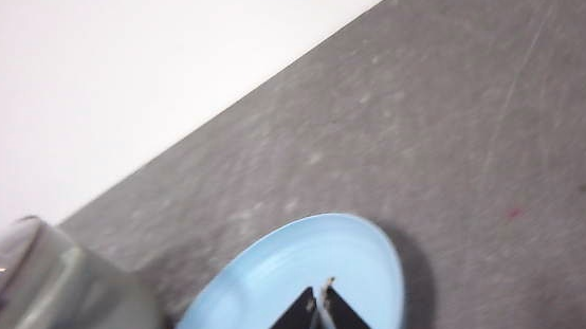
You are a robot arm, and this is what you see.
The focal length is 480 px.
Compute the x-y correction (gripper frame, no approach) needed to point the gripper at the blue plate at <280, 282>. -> left: 0.029 m, down: 0.112 m
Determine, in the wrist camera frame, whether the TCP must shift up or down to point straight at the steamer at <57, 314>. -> down
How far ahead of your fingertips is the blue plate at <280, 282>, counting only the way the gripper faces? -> approximately 0.200 m
